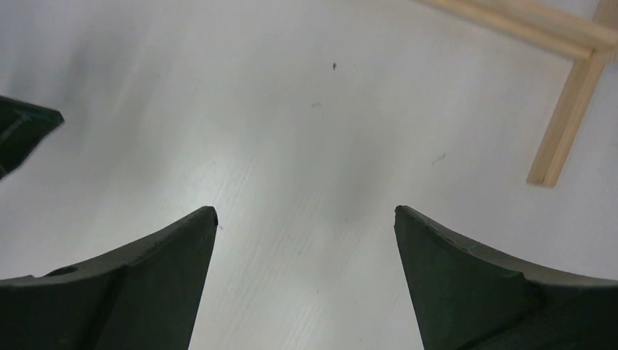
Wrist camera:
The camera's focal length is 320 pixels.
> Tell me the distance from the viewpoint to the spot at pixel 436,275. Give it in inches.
Estimated at 4.1 in.
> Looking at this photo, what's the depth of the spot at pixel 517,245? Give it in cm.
About 31.6 cm from the camera.
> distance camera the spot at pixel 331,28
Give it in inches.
Roughly 12.7 in.
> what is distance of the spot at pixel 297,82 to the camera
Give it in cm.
Maybe 32.3 cm.
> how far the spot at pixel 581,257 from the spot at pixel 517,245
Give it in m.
Somewhere around 0.065 m.
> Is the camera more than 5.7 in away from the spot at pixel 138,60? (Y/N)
Y
